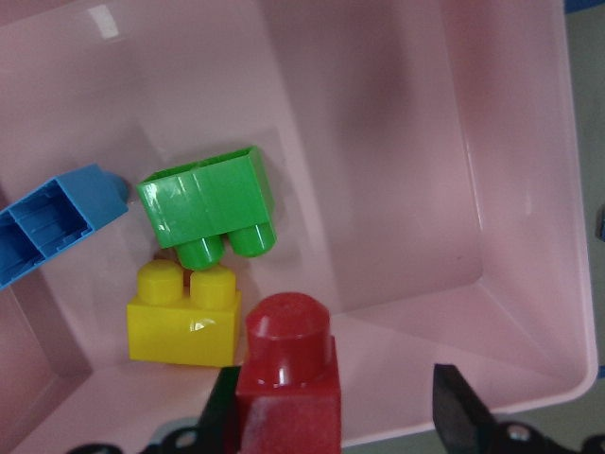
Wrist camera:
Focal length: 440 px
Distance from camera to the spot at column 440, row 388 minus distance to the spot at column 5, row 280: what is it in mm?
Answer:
-71 mm
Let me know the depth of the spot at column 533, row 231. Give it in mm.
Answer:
200 mm
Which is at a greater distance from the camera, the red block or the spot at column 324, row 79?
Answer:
The spot at column 324, row 79
